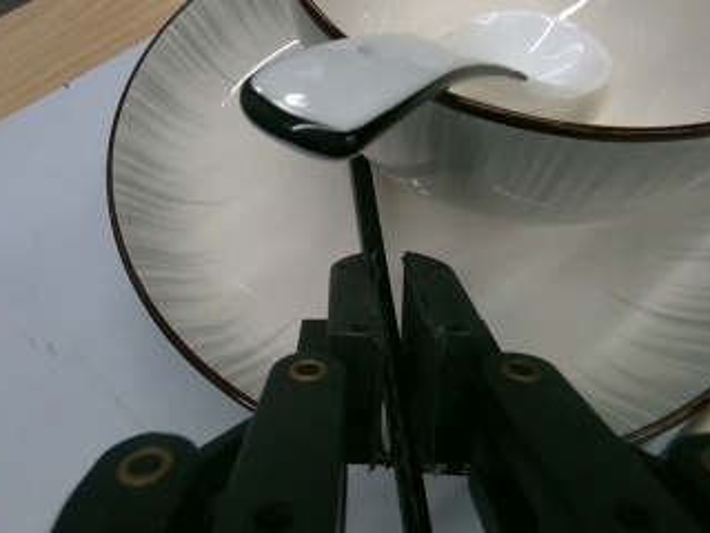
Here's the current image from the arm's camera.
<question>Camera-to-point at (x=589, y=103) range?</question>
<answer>Approximately 5.4in</answer>
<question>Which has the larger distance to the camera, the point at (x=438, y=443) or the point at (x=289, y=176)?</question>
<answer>The point at (x=289, y=176)</answer>
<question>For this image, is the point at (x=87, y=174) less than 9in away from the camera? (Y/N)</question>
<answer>Y</answer>
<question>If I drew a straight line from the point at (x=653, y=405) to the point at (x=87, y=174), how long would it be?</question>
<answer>Approximately 7.0in</answer>
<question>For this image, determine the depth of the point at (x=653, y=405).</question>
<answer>Approximately 3.9in</answer>
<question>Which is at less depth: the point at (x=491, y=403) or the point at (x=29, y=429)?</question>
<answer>The point at (x=491, y=403)</answer>
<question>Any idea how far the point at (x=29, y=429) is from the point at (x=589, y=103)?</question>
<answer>Approximately 7.1in</answer>
